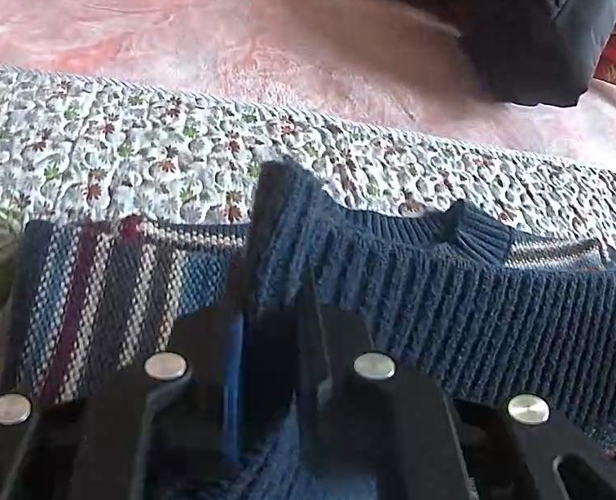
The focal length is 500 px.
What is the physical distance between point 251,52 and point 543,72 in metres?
0.329

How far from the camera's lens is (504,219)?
44.3 cm

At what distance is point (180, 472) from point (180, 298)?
0.713ft

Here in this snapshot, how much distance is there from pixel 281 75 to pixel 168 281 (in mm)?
286

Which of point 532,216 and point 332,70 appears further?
point 332,70

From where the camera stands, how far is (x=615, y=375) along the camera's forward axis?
0.143 m

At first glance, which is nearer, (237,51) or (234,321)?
(234,321)

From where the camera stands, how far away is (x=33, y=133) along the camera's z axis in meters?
0.336

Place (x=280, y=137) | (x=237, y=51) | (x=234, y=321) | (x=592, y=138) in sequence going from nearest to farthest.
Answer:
(x=234, y=321)
(x=280, y=137)
(x=237, y=51)
(x=592, y=138)

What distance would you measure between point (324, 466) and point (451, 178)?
1.360 feet

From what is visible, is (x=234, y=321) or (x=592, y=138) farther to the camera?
(x=592, y=138)

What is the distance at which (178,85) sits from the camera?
43.1 cm

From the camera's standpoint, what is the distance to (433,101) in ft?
1.767

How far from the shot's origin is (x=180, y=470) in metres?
0.073

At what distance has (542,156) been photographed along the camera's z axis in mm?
522

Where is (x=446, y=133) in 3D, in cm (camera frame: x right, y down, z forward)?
(14.8, -11.9, 50.7)

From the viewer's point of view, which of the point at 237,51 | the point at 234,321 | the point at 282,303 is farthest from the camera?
the point at 237,51

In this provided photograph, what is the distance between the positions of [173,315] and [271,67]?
0.314 metres

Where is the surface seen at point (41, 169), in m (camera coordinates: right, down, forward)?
(-0.190, -0.051, 0.320)

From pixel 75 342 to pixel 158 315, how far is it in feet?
0.164

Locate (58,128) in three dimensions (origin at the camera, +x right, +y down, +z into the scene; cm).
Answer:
(-19.5, -8.9, 34.8)

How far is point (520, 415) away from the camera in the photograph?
7.2 centimetres

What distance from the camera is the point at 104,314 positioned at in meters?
0.262
